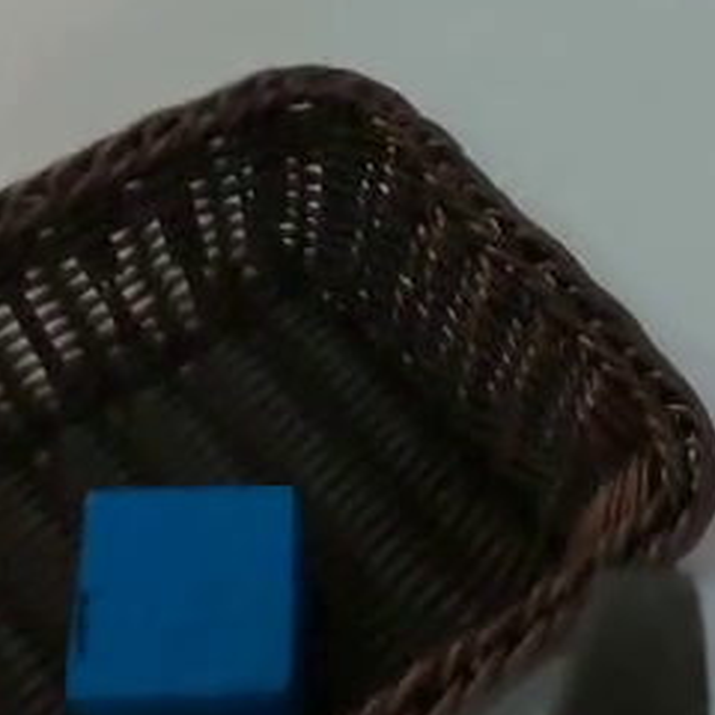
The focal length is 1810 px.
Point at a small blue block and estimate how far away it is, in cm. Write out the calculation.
Pixel: (180, 659)
Endpoints: (71, 638), (295, 634)
Span in the image = √((295 - 71)² + (638 - 634)²) = 224 px
Real span ≈ 4.9 cm
Depth = focal length · real span / span in the image = 1810 · 4.9 / 224 = 39.6 cm
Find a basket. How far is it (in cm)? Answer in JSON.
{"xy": [266, 287], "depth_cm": 53.2}
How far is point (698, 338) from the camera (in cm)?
53.4
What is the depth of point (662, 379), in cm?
44.3
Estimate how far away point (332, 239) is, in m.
0.524
